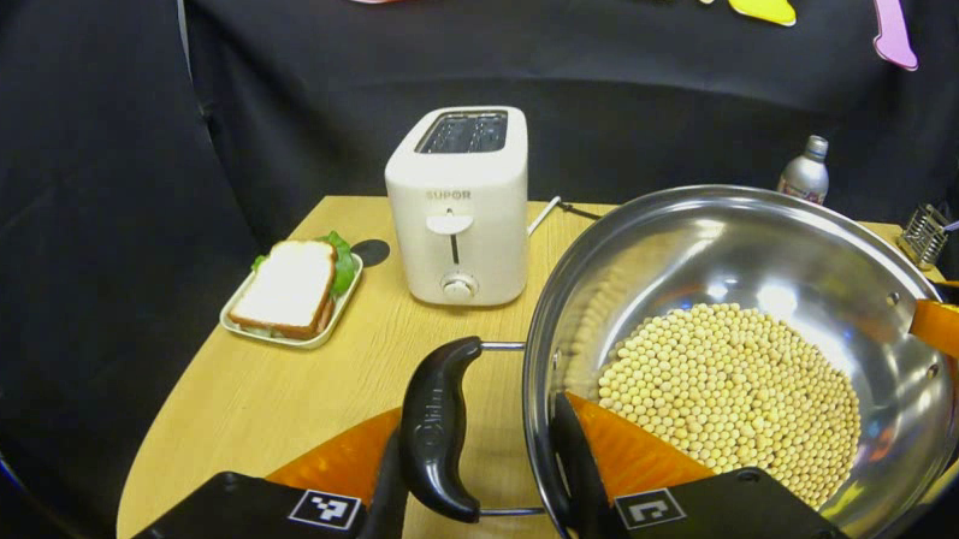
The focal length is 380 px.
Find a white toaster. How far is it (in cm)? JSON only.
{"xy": [456, 171], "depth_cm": 28.3}
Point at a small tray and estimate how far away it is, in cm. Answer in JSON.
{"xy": [338, 303], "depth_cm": 34.4}
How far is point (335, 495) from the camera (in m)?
0.072
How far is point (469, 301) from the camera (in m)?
0.347
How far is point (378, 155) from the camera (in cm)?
57.2
